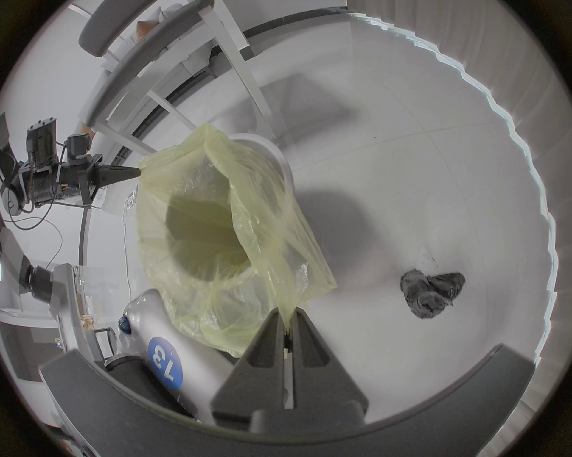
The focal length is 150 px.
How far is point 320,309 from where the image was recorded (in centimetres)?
34.9

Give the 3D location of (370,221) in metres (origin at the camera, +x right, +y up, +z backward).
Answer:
(0.207, 0.017, -0.346)

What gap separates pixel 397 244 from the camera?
0.318 m

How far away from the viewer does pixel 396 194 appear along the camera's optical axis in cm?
33.4

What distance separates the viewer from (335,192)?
385mm

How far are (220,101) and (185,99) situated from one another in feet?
1.713

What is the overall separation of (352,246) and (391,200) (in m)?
0.154

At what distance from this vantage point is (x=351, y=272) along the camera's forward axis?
1.125 ft

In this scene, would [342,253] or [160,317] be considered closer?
[160,317]

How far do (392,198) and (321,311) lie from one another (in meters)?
0.332

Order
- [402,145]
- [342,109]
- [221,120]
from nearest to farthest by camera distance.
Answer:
[402,145]
[342,109]
[221,120]

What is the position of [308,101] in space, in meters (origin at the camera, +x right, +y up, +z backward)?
(0.085, 0.469, -0.464)

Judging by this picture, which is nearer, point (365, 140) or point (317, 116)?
point (365, 140)

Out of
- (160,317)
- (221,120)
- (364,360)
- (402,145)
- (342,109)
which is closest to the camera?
(160,317)

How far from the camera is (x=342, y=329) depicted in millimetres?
325

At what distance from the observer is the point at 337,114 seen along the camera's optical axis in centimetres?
41.9

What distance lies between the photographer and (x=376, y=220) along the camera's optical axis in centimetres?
34.2

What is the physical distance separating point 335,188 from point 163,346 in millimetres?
506

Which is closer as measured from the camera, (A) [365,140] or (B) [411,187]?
(B) [411,187]

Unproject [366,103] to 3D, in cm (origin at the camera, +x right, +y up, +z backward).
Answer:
(27.5, 42.5, -39.6)

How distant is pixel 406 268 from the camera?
302 millimetres

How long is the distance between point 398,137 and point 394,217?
0.249 metres
